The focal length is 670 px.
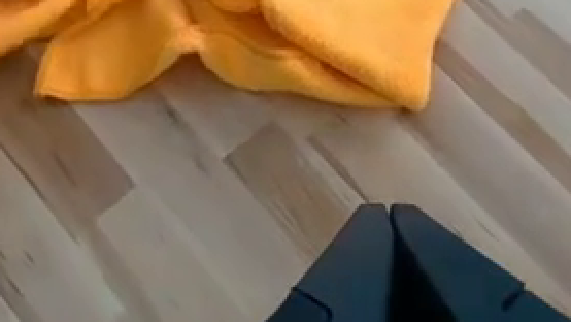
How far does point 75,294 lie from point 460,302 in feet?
1.059

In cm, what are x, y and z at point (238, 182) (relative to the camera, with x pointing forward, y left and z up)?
(37.9, 2.6, -1.1)

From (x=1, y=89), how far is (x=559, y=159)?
12.89 inches

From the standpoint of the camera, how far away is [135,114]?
392 millimetres

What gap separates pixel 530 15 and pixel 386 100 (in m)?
0.116

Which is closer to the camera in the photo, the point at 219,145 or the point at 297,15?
the point at 297,15

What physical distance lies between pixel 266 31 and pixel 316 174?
0.084 metres

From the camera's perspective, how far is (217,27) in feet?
1.242

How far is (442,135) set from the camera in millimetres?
384

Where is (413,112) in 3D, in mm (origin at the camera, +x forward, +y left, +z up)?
(388, -76, 29)

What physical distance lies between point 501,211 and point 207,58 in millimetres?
185

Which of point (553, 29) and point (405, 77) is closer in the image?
point (405, 77)

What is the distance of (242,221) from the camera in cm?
37.2

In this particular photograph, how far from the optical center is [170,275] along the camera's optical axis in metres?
0.364

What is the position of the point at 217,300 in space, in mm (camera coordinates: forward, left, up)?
(360, 35, -72)

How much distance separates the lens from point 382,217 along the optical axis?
10.0 cm

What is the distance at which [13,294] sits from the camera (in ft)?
1.193

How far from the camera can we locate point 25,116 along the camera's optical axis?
39.3 centimetres

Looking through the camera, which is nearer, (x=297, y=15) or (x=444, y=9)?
(x=297, y=15)

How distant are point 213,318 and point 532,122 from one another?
0.696ft

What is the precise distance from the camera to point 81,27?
40.1cm
